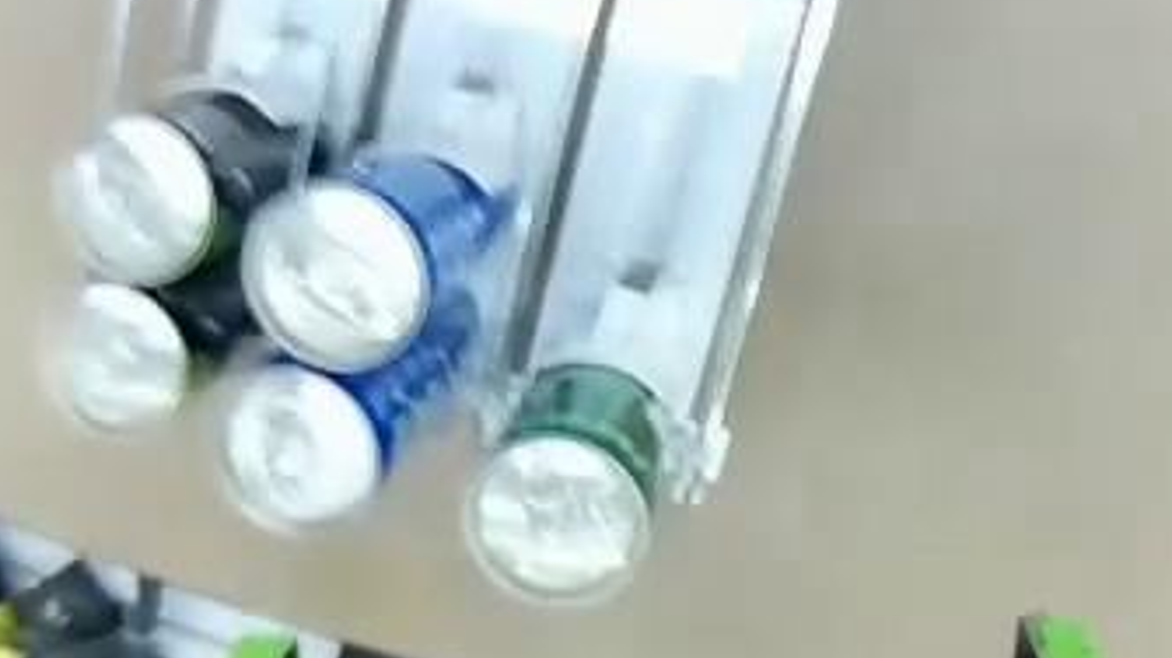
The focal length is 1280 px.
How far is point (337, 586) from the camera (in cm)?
51.4
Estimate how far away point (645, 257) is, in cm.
46.6
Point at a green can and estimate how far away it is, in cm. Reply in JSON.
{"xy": [561, 502], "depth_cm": 34.5}
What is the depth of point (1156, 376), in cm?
47.4
